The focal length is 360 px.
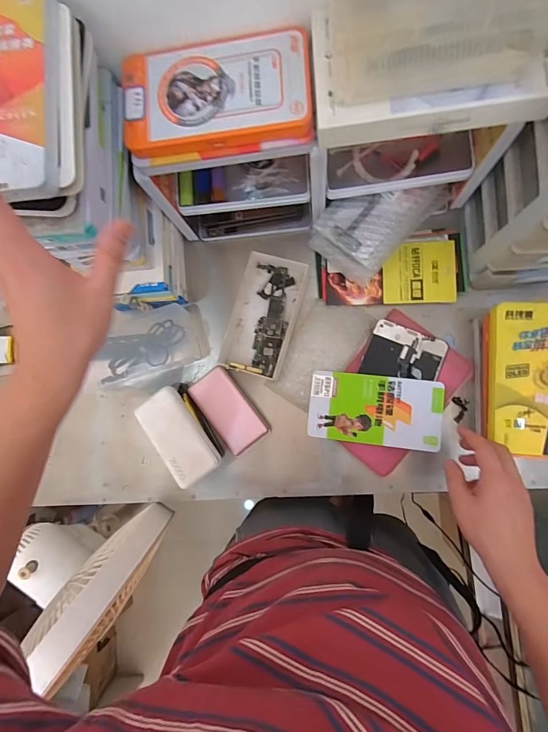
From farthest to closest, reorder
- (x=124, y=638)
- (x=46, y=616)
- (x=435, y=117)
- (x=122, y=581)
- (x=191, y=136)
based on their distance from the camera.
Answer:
(x=124, y=638) → (x=46, y=616) → (x=122, y=581) → (x=191, y=136) → (x=435, y=117)

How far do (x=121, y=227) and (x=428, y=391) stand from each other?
412mm

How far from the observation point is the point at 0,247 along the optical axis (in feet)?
0.762

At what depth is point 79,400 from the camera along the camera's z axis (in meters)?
0.585

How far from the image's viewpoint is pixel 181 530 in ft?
4.728

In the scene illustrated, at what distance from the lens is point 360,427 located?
1.612 ft

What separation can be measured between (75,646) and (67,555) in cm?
17.5

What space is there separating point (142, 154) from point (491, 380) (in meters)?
0.496

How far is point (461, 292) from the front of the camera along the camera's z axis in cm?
52.4

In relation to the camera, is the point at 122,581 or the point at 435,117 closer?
the point at 435,117

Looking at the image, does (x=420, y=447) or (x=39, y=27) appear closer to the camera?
(x=39, y=27)

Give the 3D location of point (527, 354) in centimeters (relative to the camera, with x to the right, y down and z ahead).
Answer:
(32.0, -1.5, 45.1)

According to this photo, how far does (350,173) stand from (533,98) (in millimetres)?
201

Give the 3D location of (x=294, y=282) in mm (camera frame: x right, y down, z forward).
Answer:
(32, -129, 556)

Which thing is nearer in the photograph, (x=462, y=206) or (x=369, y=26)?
(x=369, y=26)

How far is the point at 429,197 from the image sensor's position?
484 millimetres

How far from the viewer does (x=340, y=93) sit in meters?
0.319

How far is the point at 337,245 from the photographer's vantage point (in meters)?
0.485

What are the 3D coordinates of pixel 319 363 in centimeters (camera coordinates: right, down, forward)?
(6.9, -0.3, 53.9)

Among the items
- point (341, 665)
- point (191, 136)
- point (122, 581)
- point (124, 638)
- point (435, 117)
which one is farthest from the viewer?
point (124, 638)

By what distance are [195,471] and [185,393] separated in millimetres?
118

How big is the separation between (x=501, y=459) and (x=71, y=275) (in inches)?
17.76

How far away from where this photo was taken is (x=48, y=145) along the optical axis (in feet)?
0.954
